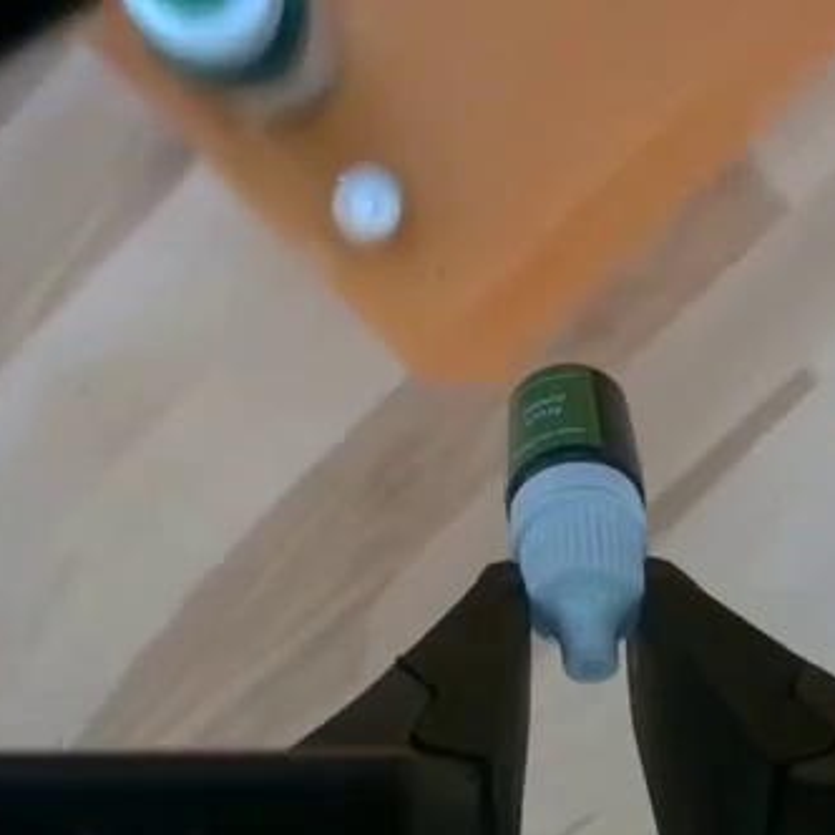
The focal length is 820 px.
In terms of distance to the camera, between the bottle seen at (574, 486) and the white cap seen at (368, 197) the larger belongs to the white cap.
